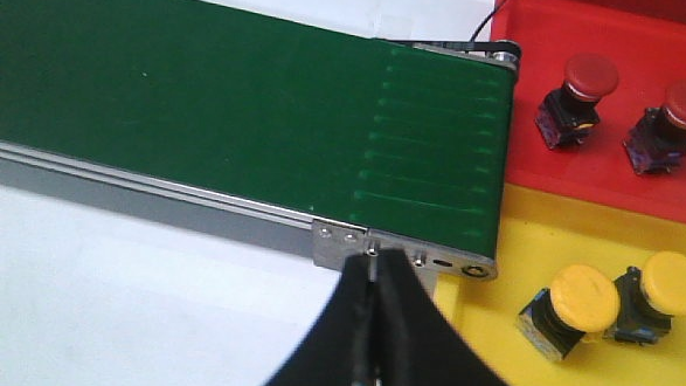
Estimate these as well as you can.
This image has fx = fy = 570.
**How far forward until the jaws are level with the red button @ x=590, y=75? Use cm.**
30.1cm from the fingertips.

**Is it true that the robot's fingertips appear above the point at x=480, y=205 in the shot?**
No.

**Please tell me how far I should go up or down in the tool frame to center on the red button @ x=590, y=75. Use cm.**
The TCP, moving up or down in the end effector's frame to center on the red button @ x=590, y=75, needs to go 2.9cm down.

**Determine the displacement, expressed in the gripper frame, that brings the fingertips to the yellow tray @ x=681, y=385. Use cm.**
I'd say 19.4cm right, 20.4cm down and 19.5cm forward.

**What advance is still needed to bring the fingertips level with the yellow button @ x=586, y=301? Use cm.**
Still 17.0cm.

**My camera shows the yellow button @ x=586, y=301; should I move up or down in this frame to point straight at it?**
Head down to aim at the yellow button @ x=586, y=301.

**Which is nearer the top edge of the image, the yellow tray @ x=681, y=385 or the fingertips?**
The fingertips are nearer the top of the image than the yellow tray @ x=681, y=385.

